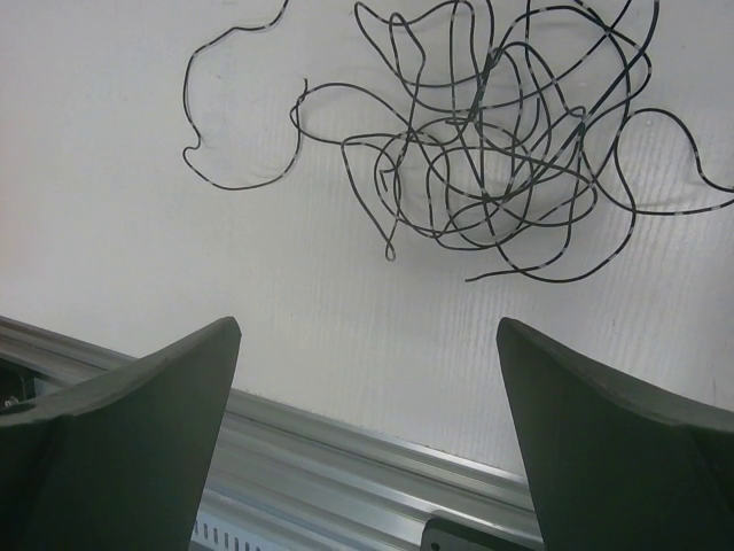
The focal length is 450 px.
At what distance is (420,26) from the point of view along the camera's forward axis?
0.239 m

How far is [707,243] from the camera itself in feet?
0.695

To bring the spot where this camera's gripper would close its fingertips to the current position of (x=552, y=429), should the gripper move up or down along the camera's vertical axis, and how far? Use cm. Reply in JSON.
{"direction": "down", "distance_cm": 1.8}

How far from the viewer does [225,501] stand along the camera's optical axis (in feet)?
1.235

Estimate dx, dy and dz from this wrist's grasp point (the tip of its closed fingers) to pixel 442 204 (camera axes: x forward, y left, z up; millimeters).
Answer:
(105, -43, 61)

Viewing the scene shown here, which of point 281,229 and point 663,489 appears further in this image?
point 281,229

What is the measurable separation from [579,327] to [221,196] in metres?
0.243

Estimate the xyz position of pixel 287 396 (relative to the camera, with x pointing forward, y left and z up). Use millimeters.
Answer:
(328, 60, -84)

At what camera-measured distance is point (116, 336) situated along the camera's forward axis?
1.267 feet

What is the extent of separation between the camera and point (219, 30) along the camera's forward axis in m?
0.285

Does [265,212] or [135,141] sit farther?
[135,141]

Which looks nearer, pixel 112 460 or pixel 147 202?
pixel 112 460

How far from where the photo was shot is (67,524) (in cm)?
7.0

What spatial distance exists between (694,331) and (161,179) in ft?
1.143

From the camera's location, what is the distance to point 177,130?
314 mm

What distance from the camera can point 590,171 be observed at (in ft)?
0.733

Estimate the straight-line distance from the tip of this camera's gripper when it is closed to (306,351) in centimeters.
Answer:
17.1

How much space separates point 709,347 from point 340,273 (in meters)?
0.204

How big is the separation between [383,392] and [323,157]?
0.155 metres

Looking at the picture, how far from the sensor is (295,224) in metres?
0.294

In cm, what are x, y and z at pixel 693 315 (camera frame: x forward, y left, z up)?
(22.0, -16.1, -1.7)

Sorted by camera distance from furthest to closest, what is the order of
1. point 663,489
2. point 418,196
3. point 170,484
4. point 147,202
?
point 147,202
point 418,196
point 170,484
point 663,489

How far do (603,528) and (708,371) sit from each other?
18.8cm

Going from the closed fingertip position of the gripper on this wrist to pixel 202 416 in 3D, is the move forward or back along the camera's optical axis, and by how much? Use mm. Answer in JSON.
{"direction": "back", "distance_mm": 29}

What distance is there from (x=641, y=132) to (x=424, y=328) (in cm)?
15.3

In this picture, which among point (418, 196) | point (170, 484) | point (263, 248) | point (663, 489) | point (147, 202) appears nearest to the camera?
point (663, 489)

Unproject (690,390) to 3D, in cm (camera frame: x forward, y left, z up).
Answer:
(22.8, -16.6, -5.6)
